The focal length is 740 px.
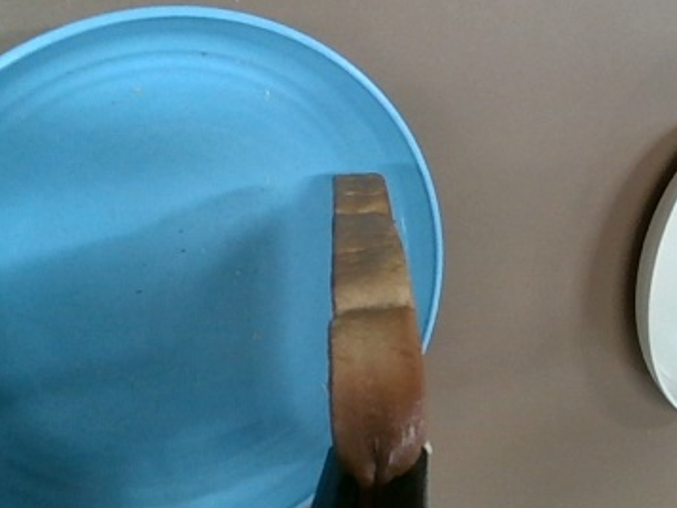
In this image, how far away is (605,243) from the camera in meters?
0.387

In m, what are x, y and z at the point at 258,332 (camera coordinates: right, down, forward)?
(-0.030, 0.030, 0.294)

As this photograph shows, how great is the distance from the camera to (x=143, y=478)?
286 millimetres

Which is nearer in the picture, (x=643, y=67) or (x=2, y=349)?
(x=2, y=349)

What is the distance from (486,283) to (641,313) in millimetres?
106

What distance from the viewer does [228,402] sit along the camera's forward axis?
29.6 cm

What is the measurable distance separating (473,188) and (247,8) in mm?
131

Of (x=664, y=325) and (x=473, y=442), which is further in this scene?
(x=664, y=325)

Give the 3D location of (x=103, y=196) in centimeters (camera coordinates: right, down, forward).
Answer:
(-7.8, -2.0, 25.5)

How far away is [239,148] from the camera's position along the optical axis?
0.273 m

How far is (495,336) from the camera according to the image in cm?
36.6

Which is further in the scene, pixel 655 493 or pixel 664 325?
pixel 655 493

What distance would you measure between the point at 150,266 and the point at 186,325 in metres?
0.027

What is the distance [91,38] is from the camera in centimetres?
23.0

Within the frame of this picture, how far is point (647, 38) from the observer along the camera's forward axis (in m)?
0.364

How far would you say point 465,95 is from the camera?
321 mm

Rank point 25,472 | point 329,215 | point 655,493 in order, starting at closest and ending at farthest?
1. point 25,472
2. point 329,215
3. point 655,493

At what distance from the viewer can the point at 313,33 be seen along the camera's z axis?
0.281 m

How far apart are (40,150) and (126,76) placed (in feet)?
0.116

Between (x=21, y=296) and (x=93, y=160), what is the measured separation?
1.96 inches

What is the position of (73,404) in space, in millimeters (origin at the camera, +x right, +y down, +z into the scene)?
(-91, 52, 270)

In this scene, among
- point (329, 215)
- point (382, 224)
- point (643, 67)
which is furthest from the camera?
point (643, 67)

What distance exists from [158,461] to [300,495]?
0.189 ft
